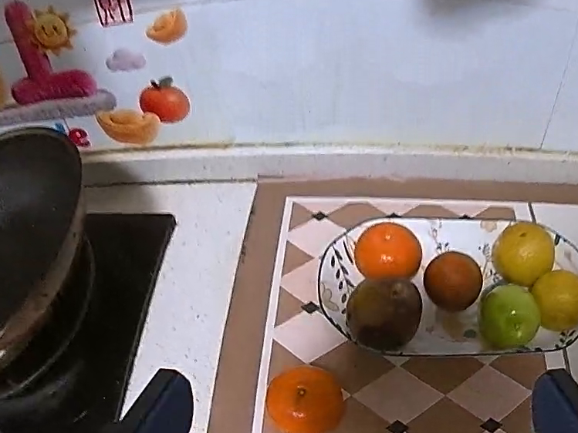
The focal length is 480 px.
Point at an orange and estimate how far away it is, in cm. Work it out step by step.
Pixel: (305, 401)
Opposite edges: (265, 402), (345, 402)
Apparent size = 345 − 265 = 80 px
True size ≈ 6.5 cm
Distance from the camera = focal length × true size / apparent size = 480 × 6.5 / 80 = 39.0 cm
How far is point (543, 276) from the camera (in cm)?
42.1
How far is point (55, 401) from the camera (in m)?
0.38
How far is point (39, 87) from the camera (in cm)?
46.2
